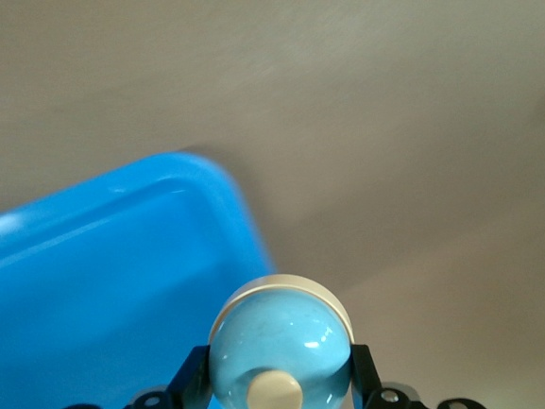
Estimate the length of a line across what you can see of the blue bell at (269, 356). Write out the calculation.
Real size ~ 5.3 cm
Endpoints: (209, 356), (350, 356)
Apparent size = 350 - 209 = 141 px
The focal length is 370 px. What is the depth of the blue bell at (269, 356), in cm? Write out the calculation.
Depth = focal length * real size / apparent size = 370 * 5.3 / 141 = 13.9 cm
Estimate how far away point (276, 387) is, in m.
0.123
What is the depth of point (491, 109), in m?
0.284
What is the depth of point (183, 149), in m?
0.224
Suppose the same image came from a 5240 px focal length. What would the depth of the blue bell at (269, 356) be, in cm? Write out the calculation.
Depth = focal length * real size / apparent size = 5240 * 5.3 / 141 = 197.0 cm
